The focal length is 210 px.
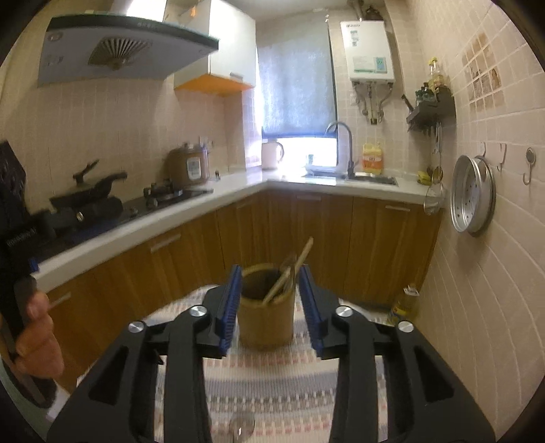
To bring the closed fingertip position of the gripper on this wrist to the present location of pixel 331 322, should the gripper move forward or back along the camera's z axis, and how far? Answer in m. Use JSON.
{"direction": "back", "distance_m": 0.054}

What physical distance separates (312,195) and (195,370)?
45.12 inches

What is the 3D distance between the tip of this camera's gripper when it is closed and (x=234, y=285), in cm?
3.5

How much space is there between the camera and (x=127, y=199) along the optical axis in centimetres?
101.4

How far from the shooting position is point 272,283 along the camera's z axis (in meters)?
0.330

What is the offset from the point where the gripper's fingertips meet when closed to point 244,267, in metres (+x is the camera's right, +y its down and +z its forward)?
(-0.157, 0.227, 1.051)

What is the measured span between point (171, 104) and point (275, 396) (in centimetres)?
154.6

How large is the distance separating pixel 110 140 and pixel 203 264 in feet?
2.857

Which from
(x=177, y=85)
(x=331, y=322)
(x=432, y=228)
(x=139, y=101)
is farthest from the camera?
(x=177, y=85)

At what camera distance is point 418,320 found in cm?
86.4

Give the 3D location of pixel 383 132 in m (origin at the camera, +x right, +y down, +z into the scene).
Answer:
(0.829, -0.657, 1.295)

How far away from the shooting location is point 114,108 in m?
0.807

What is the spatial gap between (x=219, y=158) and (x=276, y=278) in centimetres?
152.7

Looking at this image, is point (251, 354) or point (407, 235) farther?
point (407, 235)

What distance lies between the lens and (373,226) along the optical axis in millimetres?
1038

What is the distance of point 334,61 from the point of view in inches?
49.06

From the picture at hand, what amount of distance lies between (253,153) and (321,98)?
2.405ft

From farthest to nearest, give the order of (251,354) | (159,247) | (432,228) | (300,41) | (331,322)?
(300,41)
(432,228)
(159,247)
(251,354)
(331,322)

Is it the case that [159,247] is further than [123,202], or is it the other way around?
[123,202]

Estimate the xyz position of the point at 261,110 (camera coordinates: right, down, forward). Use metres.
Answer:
(-0.089, -0.999, 1.699)

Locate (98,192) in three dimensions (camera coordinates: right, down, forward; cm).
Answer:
(-62.5, -10.5, 56.4)

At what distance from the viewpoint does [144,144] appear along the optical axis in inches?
41.50

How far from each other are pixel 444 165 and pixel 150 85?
1.708 m

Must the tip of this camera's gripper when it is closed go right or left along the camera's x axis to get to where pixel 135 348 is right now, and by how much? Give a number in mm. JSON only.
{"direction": "left", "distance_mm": 48}

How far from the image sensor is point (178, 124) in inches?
48.81

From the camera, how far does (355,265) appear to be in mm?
1166
